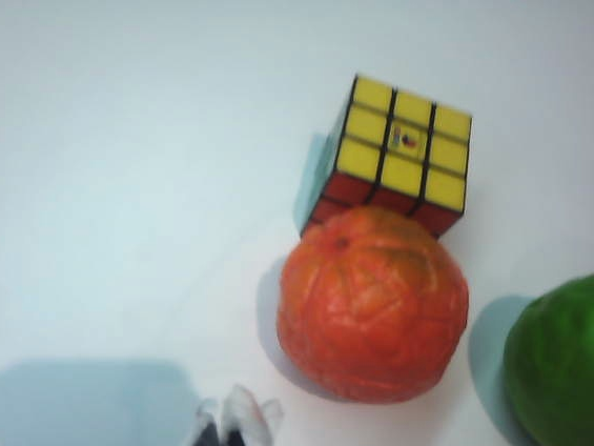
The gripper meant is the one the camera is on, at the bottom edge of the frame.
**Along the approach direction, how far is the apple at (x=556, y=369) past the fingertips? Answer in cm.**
7.4cm.

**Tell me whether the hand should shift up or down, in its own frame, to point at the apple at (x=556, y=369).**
Down.

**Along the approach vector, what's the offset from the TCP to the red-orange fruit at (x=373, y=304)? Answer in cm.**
6.5cm.

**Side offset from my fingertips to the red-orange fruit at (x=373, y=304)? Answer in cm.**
4.4cm to the right.

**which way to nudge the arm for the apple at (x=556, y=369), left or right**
Right.

